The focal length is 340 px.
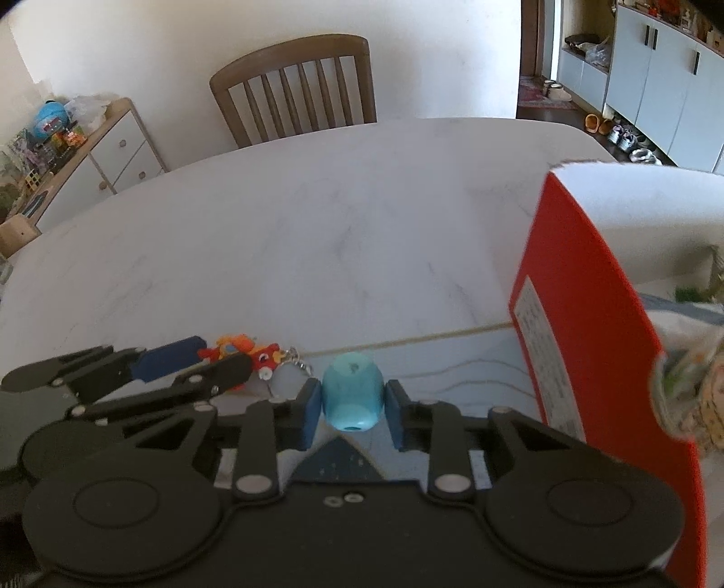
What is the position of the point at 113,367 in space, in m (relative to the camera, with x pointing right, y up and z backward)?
(-0.139, -0.033, -0.156)

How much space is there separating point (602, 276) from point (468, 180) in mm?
213

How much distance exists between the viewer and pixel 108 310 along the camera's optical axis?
0.888 ft

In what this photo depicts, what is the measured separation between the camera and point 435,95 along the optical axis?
908 mm

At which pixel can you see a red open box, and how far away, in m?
(602, 344), 0.102 m

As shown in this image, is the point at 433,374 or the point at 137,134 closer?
the point at 433,374

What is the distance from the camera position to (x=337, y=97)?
84.1 centimetres

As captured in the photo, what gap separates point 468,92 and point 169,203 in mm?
995

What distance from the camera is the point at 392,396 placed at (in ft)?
0.392

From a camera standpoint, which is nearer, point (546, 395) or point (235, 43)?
point (546, 395)

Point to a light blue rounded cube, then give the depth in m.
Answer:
(353, 398), 0.129 m

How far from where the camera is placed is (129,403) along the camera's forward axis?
11.5cm

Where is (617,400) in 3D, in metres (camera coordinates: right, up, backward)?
(0.096, -0.033, -0.092)

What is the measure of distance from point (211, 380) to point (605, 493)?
162 millimetres

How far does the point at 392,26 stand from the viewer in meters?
0.706

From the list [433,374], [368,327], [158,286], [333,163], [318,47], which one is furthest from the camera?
[318,47]

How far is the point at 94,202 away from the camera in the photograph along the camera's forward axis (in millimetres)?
639

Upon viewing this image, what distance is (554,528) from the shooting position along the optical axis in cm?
3.9

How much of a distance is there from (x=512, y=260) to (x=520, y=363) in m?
0.082
